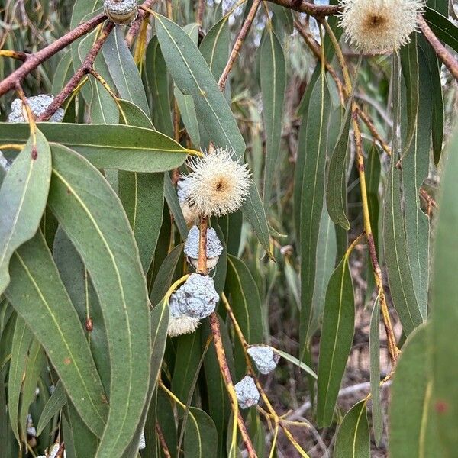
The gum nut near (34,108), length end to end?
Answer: Somewhere around 0.026 m.
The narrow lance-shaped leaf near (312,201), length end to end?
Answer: Somewhere around 0.176 m.
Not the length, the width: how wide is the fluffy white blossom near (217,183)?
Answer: Close to 0.035 m.
